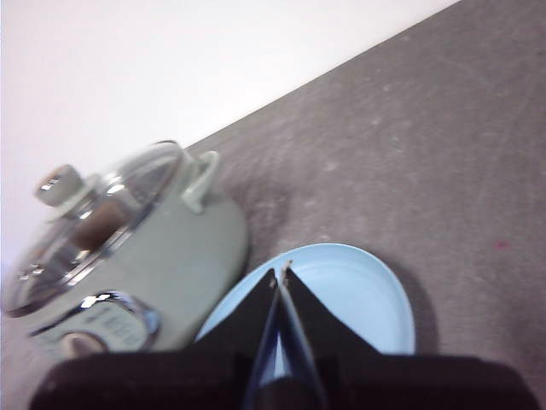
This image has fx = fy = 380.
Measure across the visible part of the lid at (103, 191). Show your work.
Physical size ≈ 21.4 cm
Edges: (8, 279), (156, 143)
Size in the image = √((156 - 8)² + (279 - 143)²) = 201 px
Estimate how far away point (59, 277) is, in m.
0.433
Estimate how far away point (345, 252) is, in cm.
33.5
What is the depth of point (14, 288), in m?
0.398
